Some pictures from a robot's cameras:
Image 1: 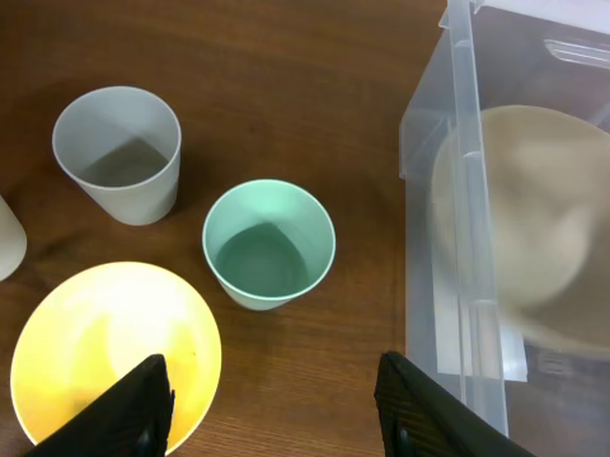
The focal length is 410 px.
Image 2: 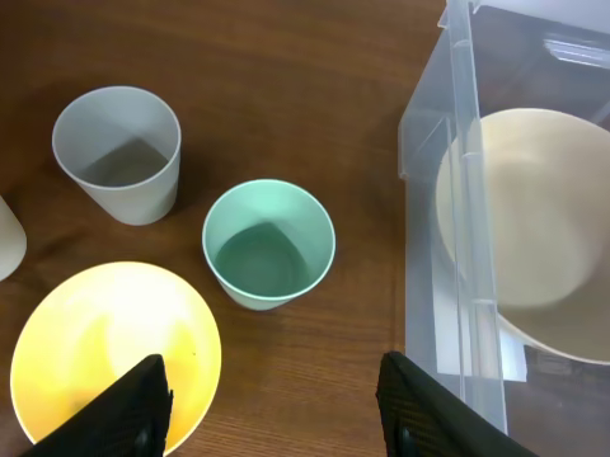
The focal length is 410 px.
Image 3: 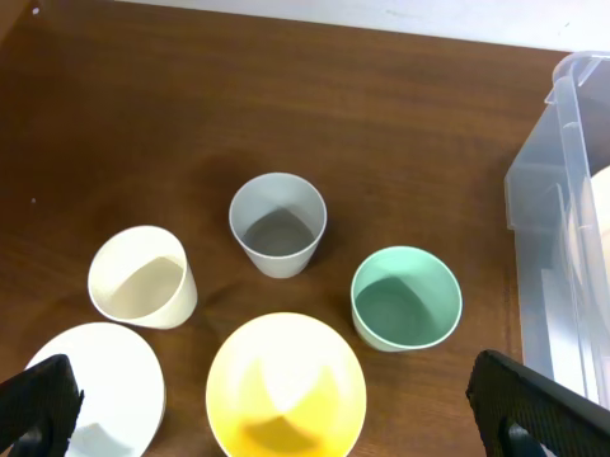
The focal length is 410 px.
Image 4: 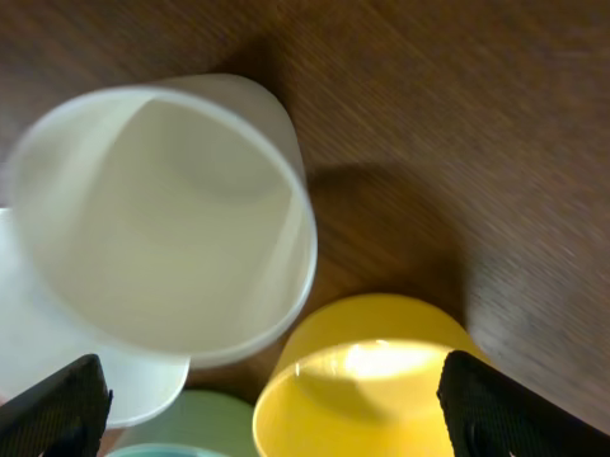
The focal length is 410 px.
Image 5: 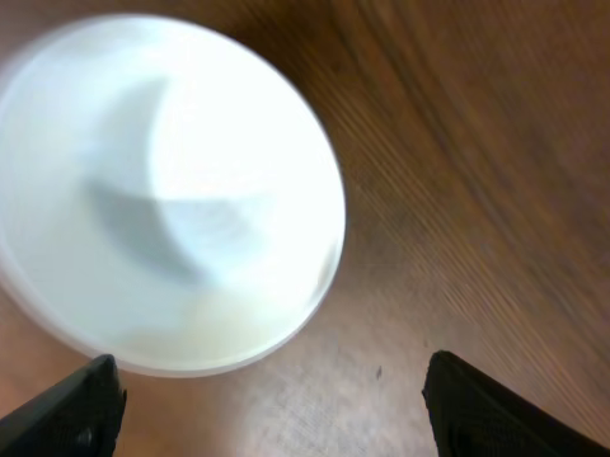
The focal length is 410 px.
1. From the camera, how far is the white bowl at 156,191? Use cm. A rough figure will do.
17cm.
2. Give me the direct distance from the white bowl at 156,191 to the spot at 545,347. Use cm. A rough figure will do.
19cm.
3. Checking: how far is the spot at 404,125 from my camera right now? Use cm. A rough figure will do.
16cm.
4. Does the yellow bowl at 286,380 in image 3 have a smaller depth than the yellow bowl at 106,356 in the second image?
No.
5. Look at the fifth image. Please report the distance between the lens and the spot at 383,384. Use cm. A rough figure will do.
21cm.
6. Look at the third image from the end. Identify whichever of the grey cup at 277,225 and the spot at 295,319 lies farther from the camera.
The grey cup at 277,225.
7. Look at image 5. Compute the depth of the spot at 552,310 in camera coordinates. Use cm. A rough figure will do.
19cm.
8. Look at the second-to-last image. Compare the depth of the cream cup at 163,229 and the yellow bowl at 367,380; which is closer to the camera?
The cream cup.
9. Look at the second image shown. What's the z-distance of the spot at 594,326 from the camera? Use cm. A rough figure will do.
32cm.
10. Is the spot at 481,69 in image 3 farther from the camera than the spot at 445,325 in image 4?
Yes.
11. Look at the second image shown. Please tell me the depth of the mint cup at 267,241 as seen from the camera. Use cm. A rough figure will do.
33cm.
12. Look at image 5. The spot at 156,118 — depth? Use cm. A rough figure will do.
16cm.
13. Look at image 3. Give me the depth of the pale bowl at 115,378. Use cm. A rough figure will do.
35cm.
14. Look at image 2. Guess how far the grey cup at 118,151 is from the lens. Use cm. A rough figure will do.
31cm.
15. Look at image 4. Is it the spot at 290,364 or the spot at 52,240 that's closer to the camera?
The spot at 52,240.
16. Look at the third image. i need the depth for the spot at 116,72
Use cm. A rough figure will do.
51cm.
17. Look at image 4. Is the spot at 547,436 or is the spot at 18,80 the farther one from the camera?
The spot at 18,80.
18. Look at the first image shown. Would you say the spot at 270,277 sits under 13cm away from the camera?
No.
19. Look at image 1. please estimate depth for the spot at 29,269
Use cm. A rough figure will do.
29cm.
